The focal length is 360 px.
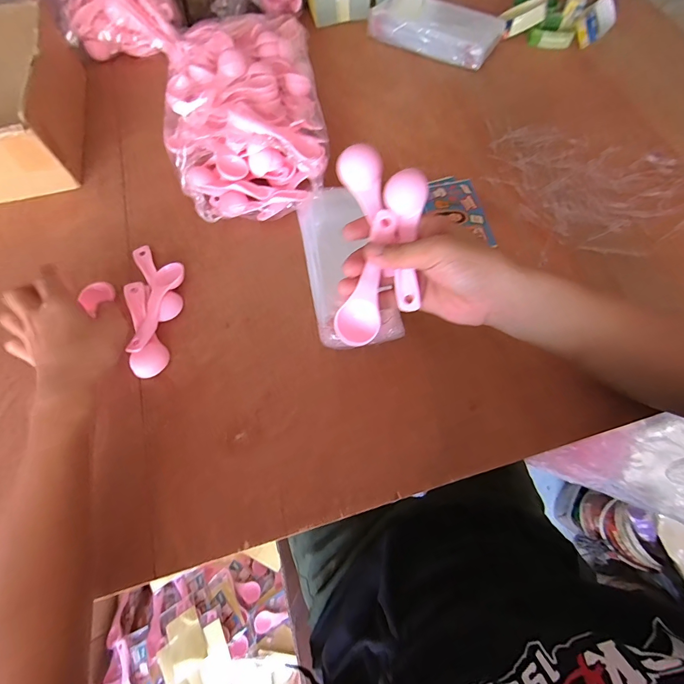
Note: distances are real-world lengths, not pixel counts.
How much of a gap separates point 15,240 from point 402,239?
1.649 feet

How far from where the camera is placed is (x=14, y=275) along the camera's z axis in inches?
17.38

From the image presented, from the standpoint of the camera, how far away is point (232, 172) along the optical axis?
440mm

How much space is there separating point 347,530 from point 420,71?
72.5 cm

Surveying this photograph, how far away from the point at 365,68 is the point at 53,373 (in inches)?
24.40

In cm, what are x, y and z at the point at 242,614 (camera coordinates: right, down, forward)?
(-21.3, 58.5, 77.8)

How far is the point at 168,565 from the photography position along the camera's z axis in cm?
31.3

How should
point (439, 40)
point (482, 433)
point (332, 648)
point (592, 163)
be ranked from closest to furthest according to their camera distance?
point (482, 433), point (332, 648), point (592, 163), point (439, 40)

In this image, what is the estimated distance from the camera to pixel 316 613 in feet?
1.612

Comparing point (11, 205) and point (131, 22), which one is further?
point (131, 22)

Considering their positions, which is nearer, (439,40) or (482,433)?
(482,433)

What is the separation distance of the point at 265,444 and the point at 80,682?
198 millimetres

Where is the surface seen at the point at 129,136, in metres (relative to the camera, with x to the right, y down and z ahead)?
(-0.319, -0.309, 0.529)

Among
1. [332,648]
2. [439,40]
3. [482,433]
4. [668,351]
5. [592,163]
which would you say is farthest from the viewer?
[439,40]

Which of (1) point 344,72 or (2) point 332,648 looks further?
(1) point 344,72

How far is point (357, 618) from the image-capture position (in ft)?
1.420

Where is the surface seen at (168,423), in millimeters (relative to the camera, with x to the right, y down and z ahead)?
(-175, 82, 362)

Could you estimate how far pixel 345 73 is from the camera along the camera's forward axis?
1.905ft

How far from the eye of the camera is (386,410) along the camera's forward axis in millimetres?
364

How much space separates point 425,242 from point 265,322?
0.204 m

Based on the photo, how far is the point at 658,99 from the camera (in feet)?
1.720

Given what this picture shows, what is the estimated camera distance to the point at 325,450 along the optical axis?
13.79 inches

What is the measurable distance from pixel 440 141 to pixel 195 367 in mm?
450
